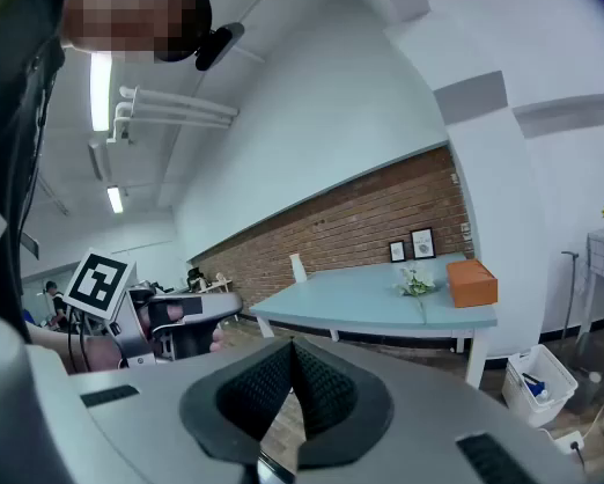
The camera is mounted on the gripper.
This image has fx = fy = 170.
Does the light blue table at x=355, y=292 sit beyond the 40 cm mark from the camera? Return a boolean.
True
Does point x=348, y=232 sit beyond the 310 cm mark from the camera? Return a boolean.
False
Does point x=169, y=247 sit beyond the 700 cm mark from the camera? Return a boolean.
False
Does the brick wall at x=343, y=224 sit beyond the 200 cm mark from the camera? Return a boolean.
False
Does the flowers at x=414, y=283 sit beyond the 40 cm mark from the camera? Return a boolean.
True
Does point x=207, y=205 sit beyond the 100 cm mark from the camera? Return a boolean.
True
